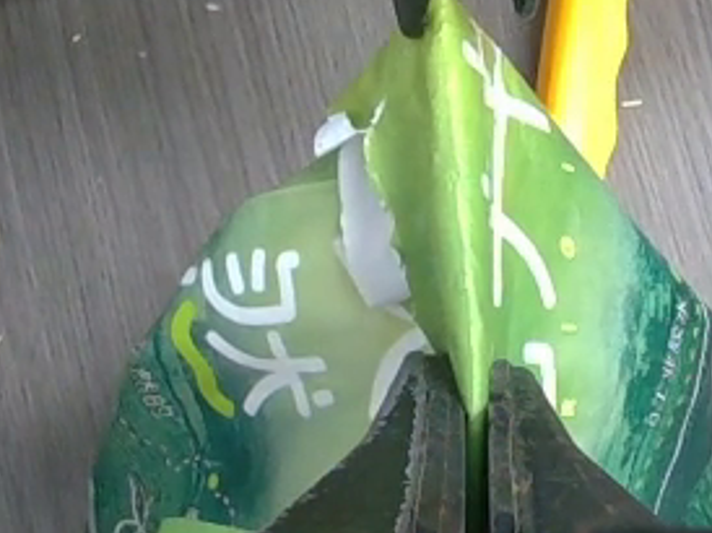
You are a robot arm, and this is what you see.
How far off is point (656, 175) from whoever took this picture? Answer: ~13.0 inches
How far off is point (68, 68) from whoever took this picture? Answer: ~12.9 inches
How far off is point (154, 490) from whoever took this picture? Answer: ~7.6 inches
How far off is point (417, 261) from whoever took this picture? Answer: ~5.5 inches
How far off is point (68, 87) from whoever took this picture? Answer: ~12.9 inches
How far off is point (687, 68) from whoever took this picture? Answer: ~13.3 inches
depth of point (149, 6) Answer: ~13.1 inches
